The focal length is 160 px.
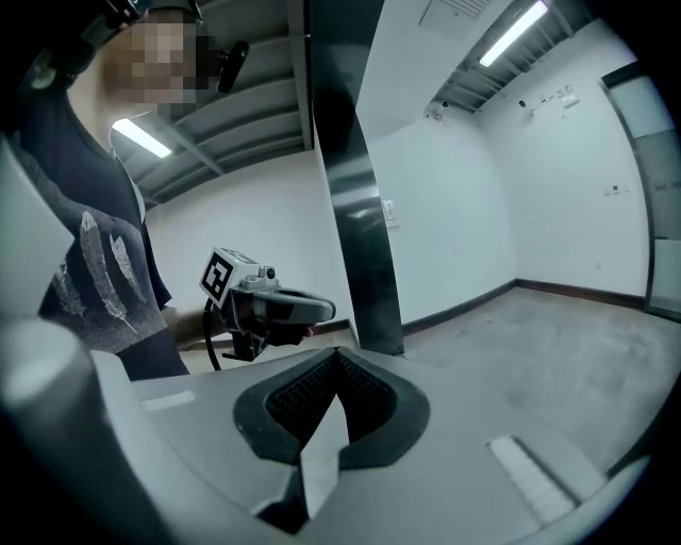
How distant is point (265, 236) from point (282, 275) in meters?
0.581

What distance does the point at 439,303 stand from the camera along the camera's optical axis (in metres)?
1.845

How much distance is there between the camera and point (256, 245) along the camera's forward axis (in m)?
2.078

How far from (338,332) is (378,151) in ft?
8.076

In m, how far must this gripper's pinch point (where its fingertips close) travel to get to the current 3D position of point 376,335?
1.538

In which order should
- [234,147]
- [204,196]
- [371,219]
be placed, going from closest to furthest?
[371,219]
[234,147]
[204,196]

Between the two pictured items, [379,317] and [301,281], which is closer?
[379,317]

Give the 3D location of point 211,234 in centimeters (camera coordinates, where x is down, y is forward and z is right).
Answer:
(-48.4, 201.6, -190.3)

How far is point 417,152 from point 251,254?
8.676ft

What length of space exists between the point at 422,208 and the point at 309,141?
1.853 meters

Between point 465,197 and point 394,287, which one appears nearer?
point 394,287

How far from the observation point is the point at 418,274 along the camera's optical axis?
1800mm

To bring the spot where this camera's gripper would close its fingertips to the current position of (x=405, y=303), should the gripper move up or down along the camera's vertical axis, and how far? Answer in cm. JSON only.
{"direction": "down", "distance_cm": 38.6}

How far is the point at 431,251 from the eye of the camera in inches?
70.87

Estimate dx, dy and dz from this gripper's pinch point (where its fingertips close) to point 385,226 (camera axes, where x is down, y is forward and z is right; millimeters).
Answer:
(-424, 1298, 434)

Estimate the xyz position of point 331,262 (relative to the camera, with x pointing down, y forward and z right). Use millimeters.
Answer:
(-63, 2157, -96)

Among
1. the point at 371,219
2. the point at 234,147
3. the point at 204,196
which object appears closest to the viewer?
the point at 371,219

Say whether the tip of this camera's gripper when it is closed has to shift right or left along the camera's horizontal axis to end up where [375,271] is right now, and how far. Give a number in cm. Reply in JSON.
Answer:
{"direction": "right", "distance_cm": 33.3}

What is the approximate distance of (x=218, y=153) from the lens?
172.3 centimetres

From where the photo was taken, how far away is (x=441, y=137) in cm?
176.7

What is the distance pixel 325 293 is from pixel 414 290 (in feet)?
3.765

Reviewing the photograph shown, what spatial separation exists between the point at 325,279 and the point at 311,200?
1107 mm

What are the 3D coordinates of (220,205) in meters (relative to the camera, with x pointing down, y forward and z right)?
(-0.920, 2.022, -1.773)

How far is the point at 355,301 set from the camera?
1.422 m

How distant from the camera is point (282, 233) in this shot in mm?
2103

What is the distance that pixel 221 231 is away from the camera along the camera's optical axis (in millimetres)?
2030

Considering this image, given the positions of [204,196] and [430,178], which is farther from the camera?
[204,196]
